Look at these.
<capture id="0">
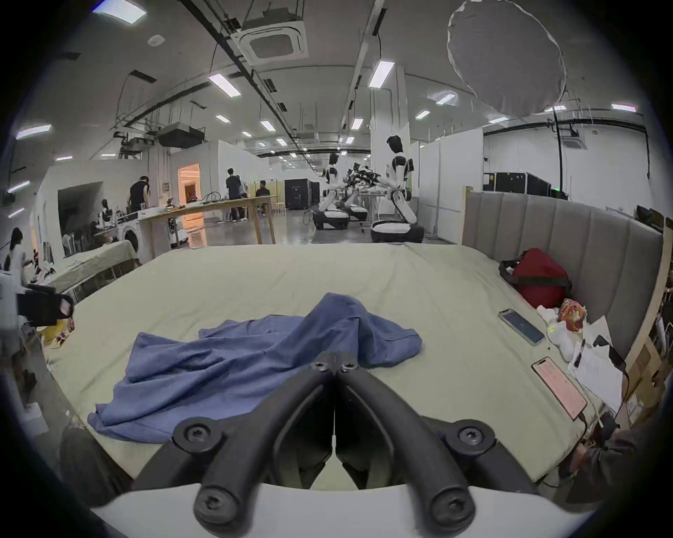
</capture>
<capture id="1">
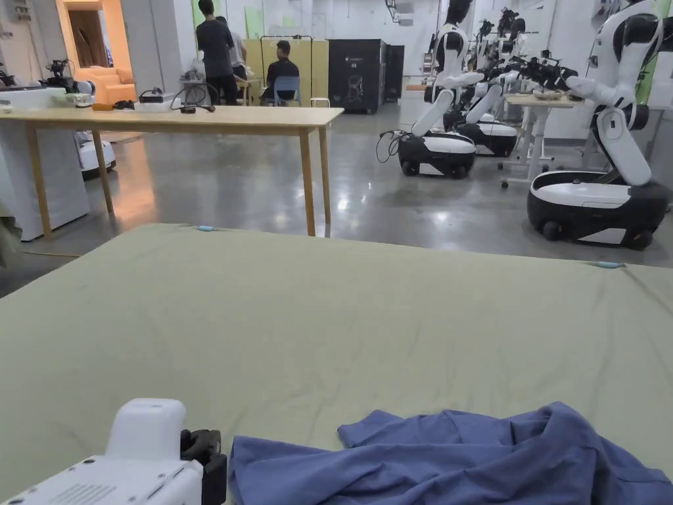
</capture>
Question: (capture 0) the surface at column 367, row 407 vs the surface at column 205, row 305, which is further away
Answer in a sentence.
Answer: The surface at column 205, row 305, it's more distant.

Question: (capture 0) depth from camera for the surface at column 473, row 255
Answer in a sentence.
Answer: That's 0.86 meters.

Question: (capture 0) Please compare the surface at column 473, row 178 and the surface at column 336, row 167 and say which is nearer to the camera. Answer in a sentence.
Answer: That's the surface at column 473, row 178.

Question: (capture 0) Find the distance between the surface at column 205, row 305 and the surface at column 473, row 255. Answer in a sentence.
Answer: My estimate is 1.15 meters.

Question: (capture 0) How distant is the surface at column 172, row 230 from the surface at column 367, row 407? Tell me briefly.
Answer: Roughly 3.52 meters.

